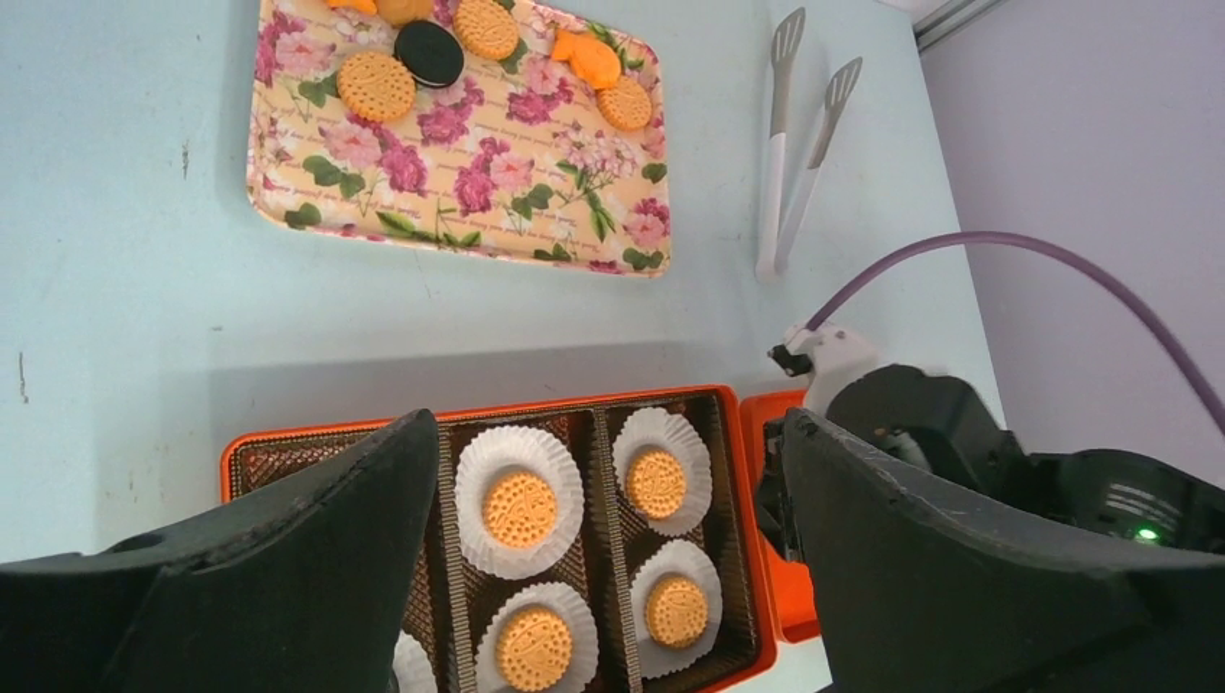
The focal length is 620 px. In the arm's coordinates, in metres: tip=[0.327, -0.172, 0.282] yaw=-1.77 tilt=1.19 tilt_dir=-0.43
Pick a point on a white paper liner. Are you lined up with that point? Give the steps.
White paper liner: pixel (551, 595)
Where the gripper would land if lowered vertically: (392, 473)
Error right in the image ≈ 0.103 m
Error up in the image ≈ -0.076 m
Image right, in the arm's axes = (cos(yaw), sin(yaw)) = (cos(-1.77), sin(-1.77)) = (-0.198, -0.980)
Image up, in the arm's axes = (-sin(yaw), cos(yaw)) = (0.980, -0.198)
Move = error right * image right + error up * image up = 0.103 * (-0.198, -0.980) + (-0.076) * (0.980, -0.198) = (-0.095, -0.086) m
Target = tip + move = (0.327, -0.172) + (-0.095, -0.086) = (0.232, -0.258) m
Length of the move = sqrt((-0.095)^2 + (-0.086)^2) = 0.128 m
Lined up (within 0.02 m)? 0.128 >= 0.02, so no
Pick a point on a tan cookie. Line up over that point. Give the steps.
Tan cookie: pixel (678, 599)
Where the gripper would land if lowered vertically: (392, 473)
Error right in the image ≈ 0.200 m
Error up in the image ≈ -0.085 m
Image right, in the arm's axes = (cos(yaw), sin(yaw)) = (cos(-1.77), sin(-1.77)) = (-0.198, -0.980)
Image up, in the arm's axes = (-sin(yaw), cos(yaw)) = (0.980, -0.198)
Move = error right * image right + error up * image up = 0.200 * (-0.198, -0.980) + (-0.085) * (0.980, -0.198) = (-0.123, -0.179) m
Target = tip + move = (0.327, -0.172) + (-0.123, -0.179) = (0.204, -0.351) m
Length of the move = sqrt((-0.123)^2 + (-0.179)^2) = 0.217 m
Already lined up (within 0.02 m)? 0.217 >= 0.02, so no
